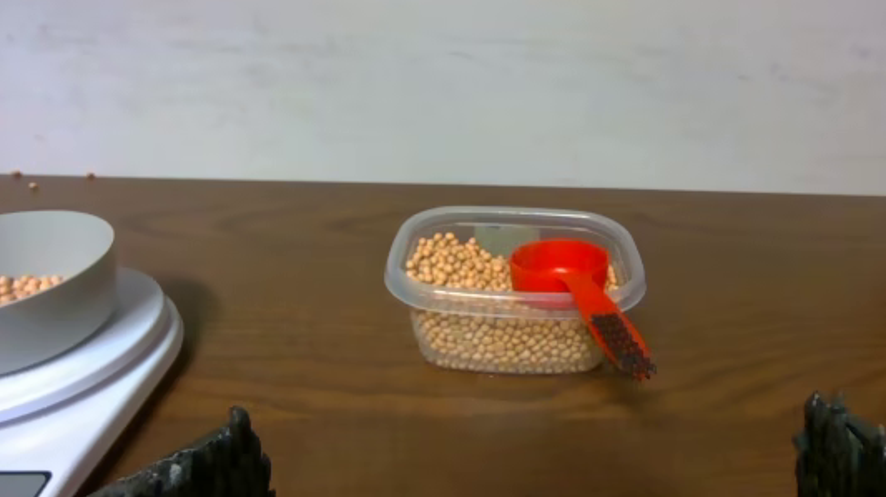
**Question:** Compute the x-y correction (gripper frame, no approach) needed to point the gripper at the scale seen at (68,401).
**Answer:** left: 23.9 centimeters, then down: 10.8 centimeters

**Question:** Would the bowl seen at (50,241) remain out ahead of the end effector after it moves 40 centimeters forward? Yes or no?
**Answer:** no

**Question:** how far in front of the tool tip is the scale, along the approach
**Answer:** about 15.4 centimeters

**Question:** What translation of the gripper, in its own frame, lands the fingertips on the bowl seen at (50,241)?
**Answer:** left: 29.4 centimeters, then down: 5.0 centimeters, then forward: 23.6 centimeters

